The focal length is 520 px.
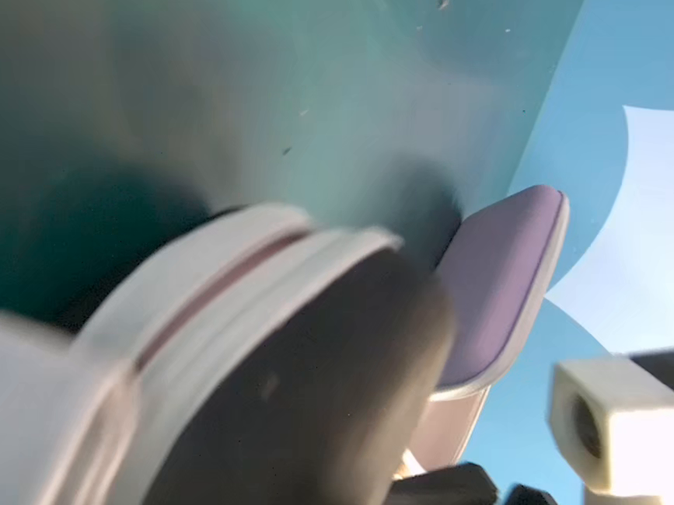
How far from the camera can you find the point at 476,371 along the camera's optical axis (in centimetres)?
31.5

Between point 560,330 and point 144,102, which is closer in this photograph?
point 144,102

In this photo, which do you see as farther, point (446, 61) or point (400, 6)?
point (446, 61)

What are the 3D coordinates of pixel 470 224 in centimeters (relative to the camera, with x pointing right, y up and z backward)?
(9.0, 1.9, -43.0)

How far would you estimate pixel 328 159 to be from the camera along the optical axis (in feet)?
0.511

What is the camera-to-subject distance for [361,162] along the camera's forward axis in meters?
0.186

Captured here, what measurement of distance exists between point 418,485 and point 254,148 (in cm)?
18.4

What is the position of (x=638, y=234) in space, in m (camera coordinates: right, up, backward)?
(0.313, 0.019, -0.696)

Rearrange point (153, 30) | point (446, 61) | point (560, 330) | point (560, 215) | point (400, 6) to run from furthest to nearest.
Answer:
point (560, 330) > point (560, 215) > point (446, 61) > point (400, 6) > point (153, 30)

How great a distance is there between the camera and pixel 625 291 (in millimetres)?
707

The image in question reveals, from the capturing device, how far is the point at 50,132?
0.062 metres

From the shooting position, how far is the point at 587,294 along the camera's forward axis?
0.716 m

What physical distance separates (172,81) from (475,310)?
290 millimetres

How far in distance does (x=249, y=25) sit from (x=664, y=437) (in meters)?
0.161

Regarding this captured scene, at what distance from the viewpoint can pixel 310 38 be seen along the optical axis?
0.119 meters

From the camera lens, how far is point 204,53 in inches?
3.35

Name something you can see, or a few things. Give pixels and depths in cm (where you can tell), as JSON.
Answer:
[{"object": "black case", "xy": [271, 471]}, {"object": "lavender case", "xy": [497, 280], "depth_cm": 35.5}]

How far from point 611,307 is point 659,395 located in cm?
56.1
